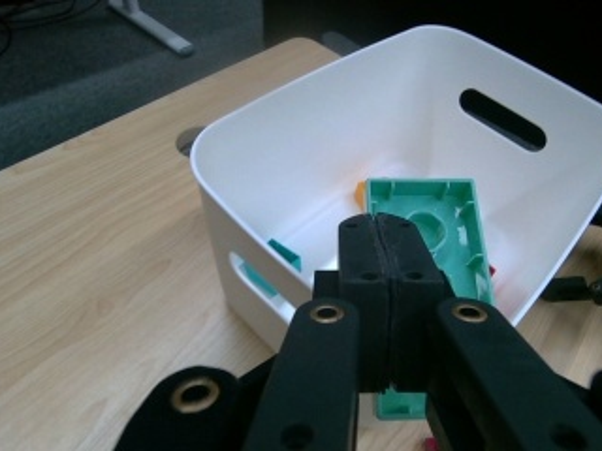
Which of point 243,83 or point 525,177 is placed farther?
point 243,83

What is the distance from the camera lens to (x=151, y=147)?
42.1 cm

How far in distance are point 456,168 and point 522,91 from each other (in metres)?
0.097

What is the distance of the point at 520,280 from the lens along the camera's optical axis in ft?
0.910

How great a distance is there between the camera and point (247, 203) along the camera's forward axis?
292 mm

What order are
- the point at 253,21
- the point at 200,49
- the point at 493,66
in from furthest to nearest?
the point at 253,21 → the point at 200,49 → the point at 493,66

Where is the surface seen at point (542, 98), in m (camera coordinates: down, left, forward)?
(-0.098, -0.187, 0.300)

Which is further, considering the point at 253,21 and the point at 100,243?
the point at 253,21

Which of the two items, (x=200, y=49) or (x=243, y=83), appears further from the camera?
(x=200, y=49)

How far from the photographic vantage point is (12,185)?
379 millimetres

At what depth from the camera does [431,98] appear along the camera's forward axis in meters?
0.365

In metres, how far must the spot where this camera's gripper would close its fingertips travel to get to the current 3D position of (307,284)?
0.062

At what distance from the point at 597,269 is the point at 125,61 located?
1.665m

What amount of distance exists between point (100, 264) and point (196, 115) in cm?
19.7

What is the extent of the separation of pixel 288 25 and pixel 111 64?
0.718m

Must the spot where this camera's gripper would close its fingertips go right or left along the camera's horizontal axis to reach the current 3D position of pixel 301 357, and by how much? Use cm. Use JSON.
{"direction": "left", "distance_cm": 1.8}

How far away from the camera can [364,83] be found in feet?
1.028

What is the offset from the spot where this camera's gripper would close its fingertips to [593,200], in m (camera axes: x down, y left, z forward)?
(-0.023, -0.158, 0.120)

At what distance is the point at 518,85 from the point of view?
0.309 metres

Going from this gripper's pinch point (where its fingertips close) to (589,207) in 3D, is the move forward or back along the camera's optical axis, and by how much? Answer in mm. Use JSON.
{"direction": "forward", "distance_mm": 111}

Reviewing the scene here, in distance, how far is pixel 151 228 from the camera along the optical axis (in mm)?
362

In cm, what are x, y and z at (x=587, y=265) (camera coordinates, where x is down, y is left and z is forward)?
(3.9, -27.7, 37.1)

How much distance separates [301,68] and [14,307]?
15.82 inches

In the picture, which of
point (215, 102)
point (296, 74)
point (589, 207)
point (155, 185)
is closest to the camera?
point (589, 207)

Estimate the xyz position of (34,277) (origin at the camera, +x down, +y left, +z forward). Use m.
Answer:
(0.040, 0.202, 0.326)

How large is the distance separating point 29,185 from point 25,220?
42 millimetres

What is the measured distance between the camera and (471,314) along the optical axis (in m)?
0.071
